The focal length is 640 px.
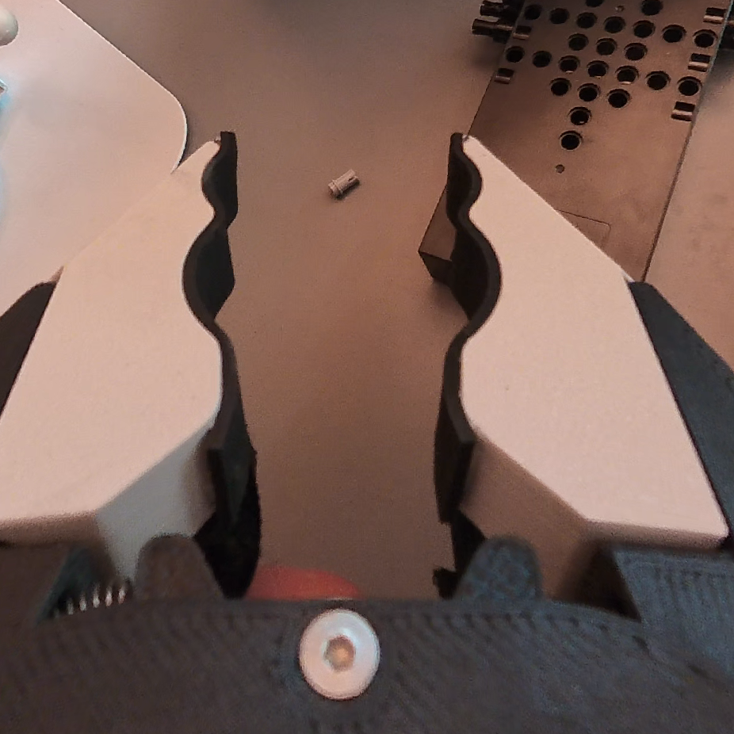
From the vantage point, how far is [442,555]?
7.29 inches

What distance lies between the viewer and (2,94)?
0.254m

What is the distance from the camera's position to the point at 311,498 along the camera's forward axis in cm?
19.7

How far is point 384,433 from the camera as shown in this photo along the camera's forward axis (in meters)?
0.194

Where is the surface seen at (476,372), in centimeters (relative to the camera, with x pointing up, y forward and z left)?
(0.0, 8.1, -1.3)

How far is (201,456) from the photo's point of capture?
0.239ft

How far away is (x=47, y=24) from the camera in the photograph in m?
0.262

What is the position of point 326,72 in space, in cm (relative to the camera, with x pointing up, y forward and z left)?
(11.1, 22.2, 1.6)

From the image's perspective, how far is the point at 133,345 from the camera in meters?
0.082

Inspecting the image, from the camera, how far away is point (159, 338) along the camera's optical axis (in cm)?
8.3

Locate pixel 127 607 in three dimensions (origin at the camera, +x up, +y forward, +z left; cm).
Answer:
(-1.8, 5.8, 2.0)

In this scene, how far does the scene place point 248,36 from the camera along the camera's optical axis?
235 mm
